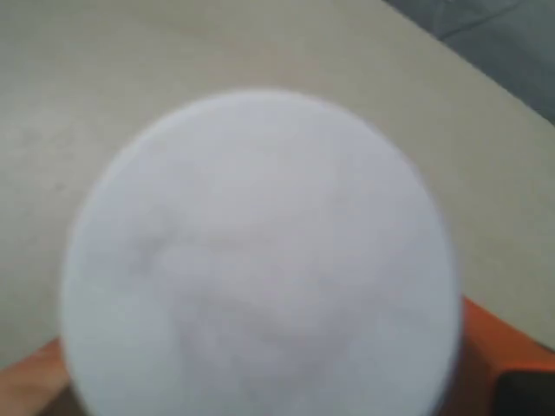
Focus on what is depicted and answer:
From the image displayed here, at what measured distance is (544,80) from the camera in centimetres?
51.8

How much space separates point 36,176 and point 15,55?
0.13m

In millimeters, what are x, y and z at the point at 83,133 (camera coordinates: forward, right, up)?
(407, -182, 54)

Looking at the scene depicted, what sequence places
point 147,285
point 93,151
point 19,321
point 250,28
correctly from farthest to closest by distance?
point 250,28, point 93,151, point 19,321, point 147,285

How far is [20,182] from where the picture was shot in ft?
1.27

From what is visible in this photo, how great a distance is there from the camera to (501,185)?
424 mm

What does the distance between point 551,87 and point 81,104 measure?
1.740 feet

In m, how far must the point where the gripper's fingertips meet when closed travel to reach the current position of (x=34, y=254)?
0.32

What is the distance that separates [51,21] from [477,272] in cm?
48.5

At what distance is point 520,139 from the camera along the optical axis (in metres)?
0.44

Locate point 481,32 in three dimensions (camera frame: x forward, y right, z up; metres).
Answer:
(0.527, 0.251, 0.193)

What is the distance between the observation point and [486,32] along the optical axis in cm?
52.4

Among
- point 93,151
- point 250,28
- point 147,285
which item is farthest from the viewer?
point 250,28

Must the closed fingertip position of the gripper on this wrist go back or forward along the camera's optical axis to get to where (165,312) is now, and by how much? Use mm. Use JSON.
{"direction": "back", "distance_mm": 48}

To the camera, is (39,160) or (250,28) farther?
(250,28)

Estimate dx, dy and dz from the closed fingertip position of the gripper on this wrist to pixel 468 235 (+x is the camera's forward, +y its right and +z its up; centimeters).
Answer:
(28.2, 17.8, -0.8)

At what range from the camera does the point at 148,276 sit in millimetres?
74

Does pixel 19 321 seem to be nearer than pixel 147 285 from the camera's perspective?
No

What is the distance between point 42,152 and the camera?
39.7 cm

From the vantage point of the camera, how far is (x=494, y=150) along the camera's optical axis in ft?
1.43

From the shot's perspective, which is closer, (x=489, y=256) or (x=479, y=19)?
(x=489, y=256)

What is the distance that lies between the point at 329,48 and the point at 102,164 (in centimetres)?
26.3

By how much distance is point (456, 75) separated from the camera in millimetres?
466

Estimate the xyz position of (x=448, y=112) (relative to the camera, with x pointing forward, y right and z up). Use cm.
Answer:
(44.9, 18.0, 8.2)

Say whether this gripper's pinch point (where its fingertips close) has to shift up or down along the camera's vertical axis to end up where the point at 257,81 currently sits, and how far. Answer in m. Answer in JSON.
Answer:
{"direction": "up", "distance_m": 0.146}

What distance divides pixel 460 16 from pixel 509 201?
0.25 metres

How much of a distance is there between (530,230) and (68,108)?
457 millimetres
